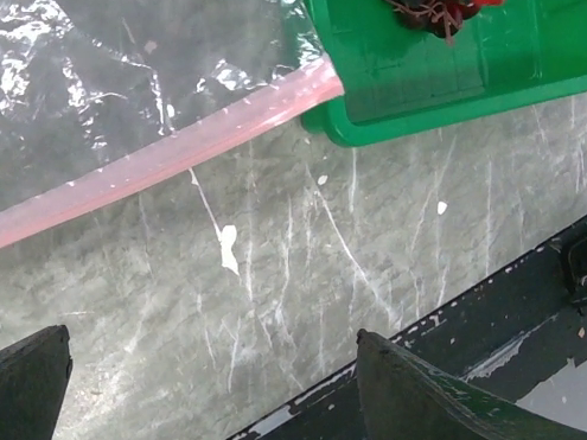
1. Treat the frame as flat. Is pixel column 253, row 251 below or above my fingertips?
above
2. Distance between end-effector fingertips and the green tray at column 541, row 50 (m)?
0.410 m
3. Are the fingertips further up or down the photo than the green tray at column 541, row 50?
down
